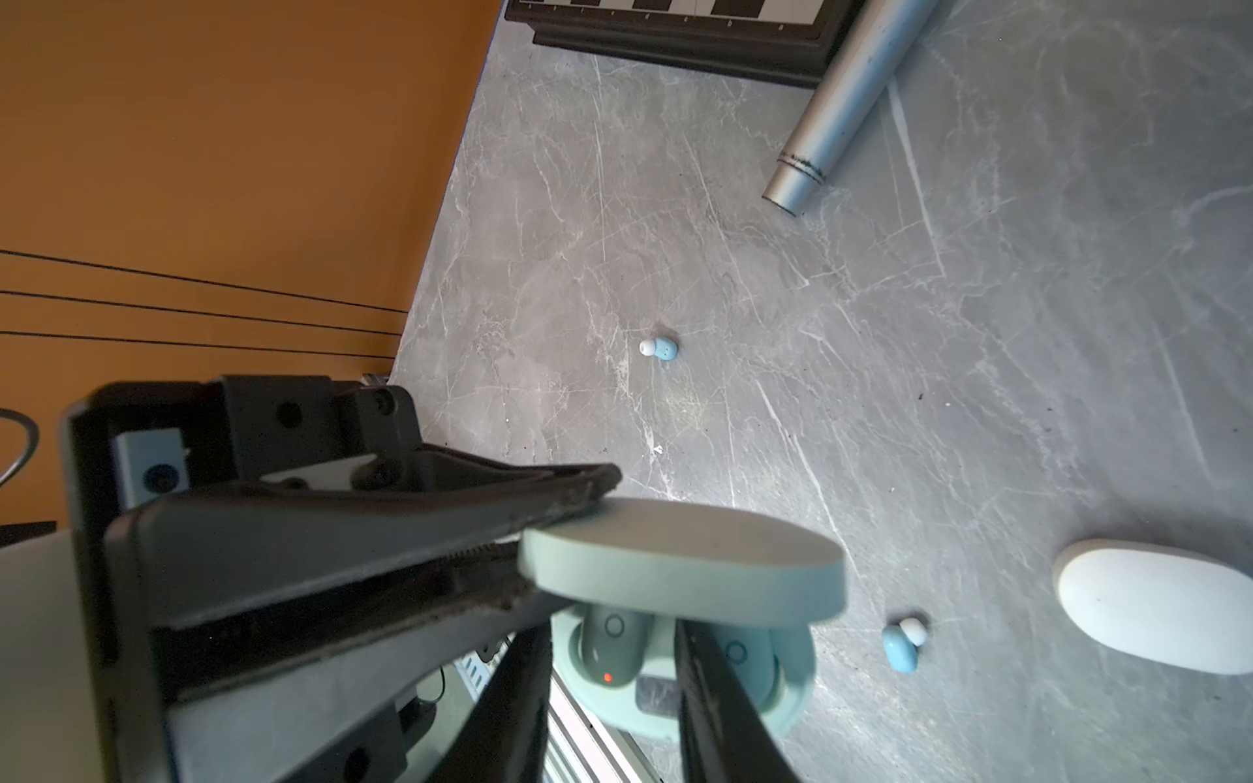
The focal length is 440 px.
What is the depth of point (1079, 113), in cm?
20.8
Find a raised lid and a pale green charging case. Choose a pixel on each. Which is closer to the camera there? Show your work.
Raised lid: pixel (677, 562), depth ≈ 6.6 cm
Pale green charging case: pixel (778, 684), depth ≈ 8.9 cm
Compare the depths: 6.6 < 8.9
Answer: raised lid
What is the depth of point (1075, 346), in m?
0.207
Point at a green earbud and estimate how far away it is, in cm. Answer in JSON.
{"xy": [609, 643], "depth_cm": 9.4}
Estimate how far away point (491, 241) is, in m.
0.477
